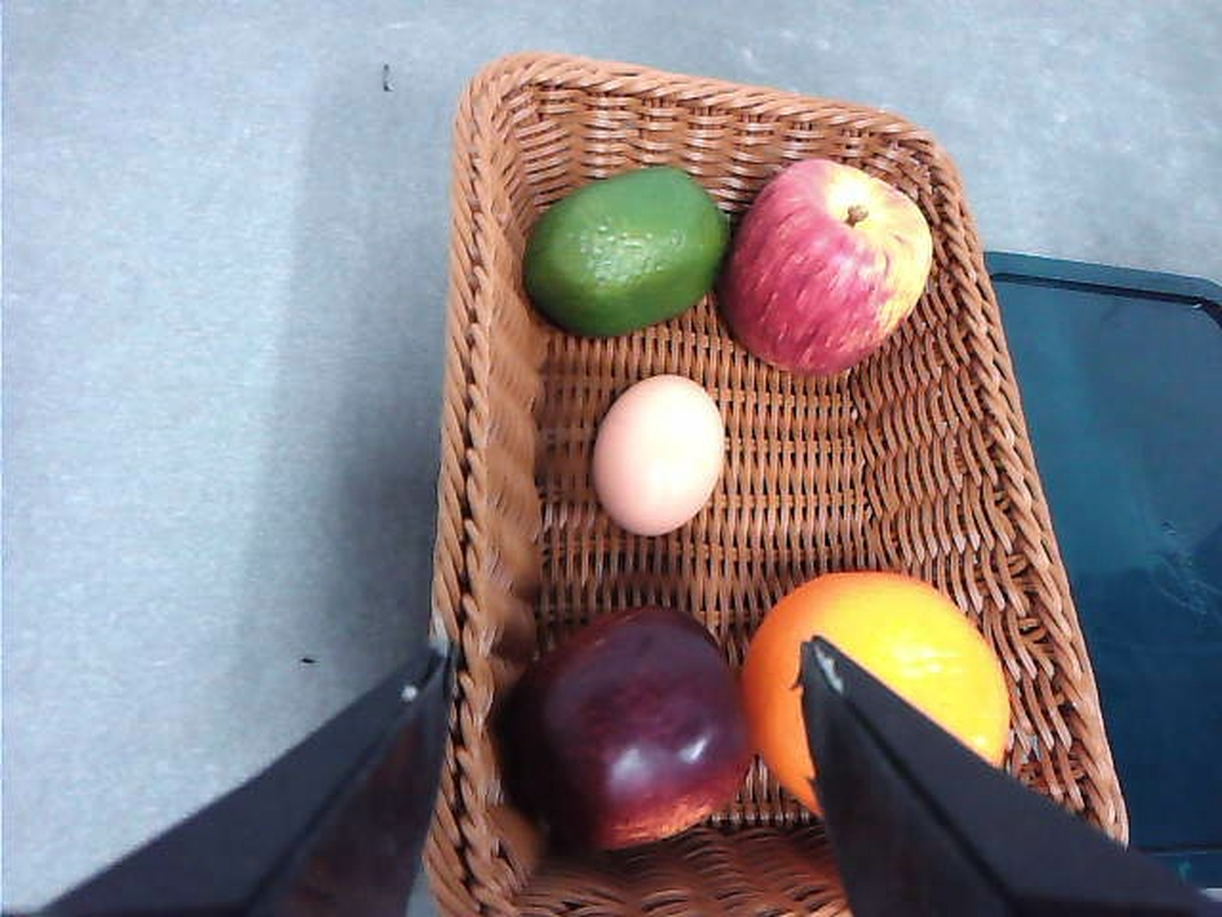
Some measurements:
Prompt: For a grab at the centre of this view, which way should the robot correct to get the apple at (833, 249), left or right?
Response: Right.

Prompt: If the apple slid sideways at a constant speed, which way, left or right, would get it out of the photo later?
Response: Left.

